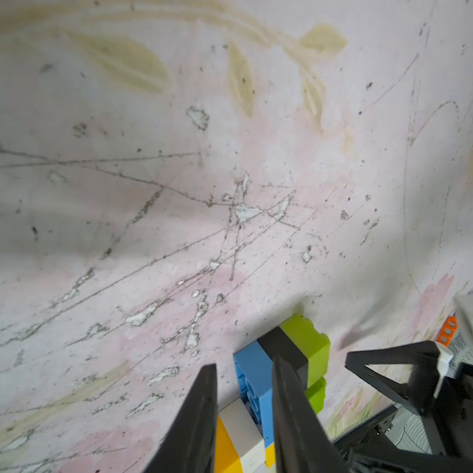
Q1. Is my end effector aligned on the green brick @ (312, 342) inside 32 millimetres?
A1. no

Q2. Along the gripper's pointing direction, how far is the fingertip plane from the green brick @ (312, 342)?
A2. 65 millimetres

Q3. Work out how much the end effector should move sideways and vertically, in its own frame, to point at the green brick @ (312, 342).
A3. 45 millimetres right and 56 millimetres down

